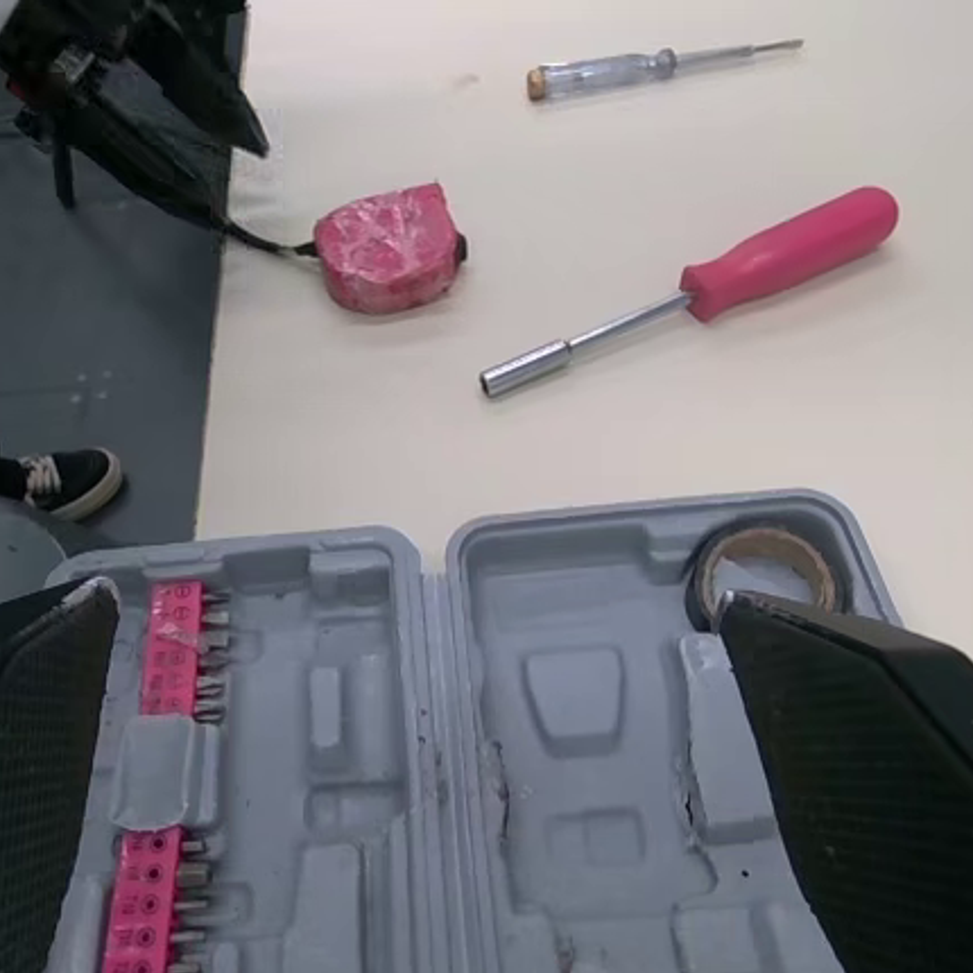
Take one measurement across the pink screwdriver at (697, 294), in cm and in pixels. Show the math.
Real span ≈ 16.6 cm
Opposite edges: (482, 390), (896, 206)
Apparent span = √((896 − 482)² + (390 − 206)²) = 453 px
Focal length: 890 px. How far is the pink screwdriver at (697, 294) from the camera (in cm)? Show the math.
Distance = focal length × real span ÷ apparent span = 890 × 16.6 ÷ 453 = 32.6 cm
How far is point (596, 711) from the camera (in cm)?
24.6
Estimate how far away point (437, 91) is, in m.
0.44
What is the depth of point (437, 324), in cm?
35.2
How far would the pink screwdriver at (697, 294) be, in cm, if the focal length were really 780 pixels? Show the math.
Distance = focal length × real span ÷ apparent span = 780 × 16.6 ÷ 453 = 28.6 cm
